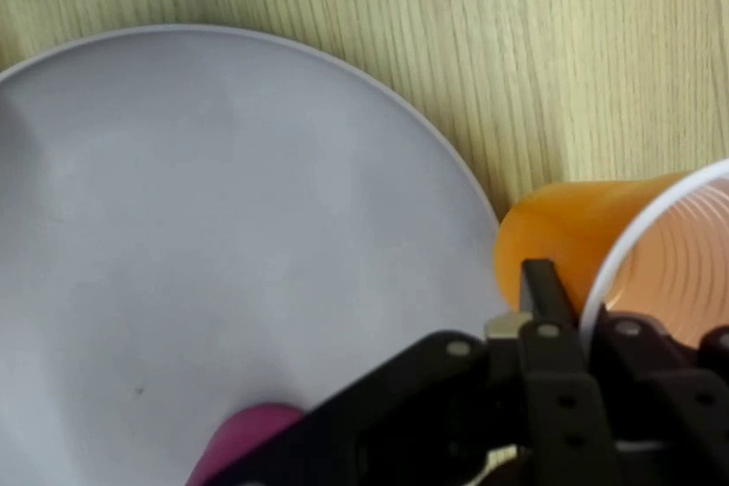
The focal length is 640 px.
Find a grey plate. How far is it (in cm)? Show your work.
Position in the image: (158, 189)
Endpoints: (24, 62), (251, 402)
Apparent size = √((251 - 24)² + (402 - 62)²) = 409 px
True size ≈ 16.8 cm
Depth = focal length × true size / apparent size = 640 × 16.8 / 409 = 26.3 cm
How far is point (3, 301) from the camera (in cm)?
27.0
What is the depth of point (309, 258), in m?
0.28
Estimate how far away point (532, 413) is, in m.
0.10
